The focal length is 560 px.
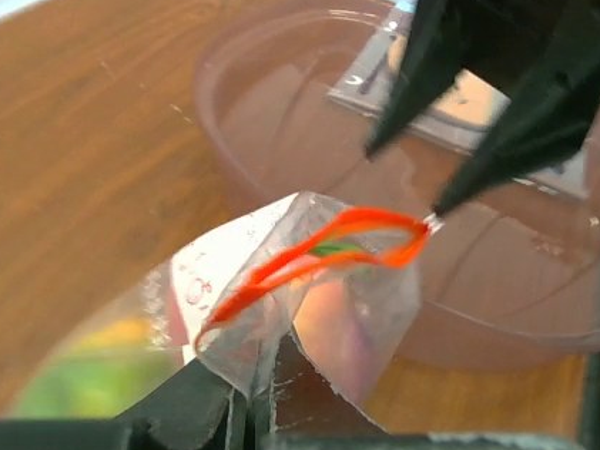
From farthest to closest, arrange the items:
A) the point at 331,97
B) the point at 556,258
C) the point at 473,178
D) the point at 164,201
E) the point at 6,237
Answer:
the point at 331,97 → the point at 556,258 → the point at 164,201 → the point at 6,237 → the point at 473,178

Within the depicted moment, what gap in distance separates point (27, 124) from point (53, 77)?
0.260ft

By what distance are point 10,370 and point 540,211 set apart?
1.667ft

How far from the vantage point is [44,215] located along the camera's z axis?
18.01 inches

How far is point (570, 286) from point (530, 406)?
0.457ft

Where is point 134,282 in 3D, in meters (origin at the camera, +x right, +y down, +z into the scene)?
(-0.129, 0.045, 0.431)

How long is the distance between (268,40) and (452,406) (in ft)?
1.211

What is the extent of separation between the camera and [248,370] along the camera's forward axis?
0.313ft

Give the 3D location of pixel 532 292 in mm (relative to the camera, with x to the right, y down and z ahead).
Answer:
(211, 61, 504)

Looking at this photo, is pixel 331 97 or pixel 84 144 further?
pixel 331 97

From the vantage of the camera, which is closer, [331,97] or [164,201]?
[164,201]

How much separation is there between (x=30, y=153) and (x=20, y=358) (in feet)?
0.683

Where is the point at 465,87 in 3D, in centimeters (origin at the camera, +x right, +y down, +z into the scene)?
(20.9, -17.4, 70.3)

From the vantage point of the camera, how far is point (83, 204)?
472 mm

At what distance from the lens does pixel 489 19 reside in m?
0.264

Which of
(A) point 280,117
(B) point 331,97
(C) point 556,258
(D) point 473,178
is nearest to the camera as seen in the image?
(D) point 473,178

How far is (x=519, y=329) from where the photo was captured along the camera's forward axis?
0.468 metres

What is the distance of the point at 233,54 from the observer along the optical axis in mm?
497

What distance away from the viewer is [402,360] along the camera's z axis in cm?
43.1

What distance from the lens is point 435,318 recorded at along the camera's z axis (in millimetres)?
351

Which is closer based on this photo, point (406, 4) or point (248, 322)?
point (248, 322)

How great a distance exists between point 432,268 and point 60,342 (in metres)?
0.311

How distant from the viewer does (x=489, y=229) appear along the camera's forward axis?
0.549 metres
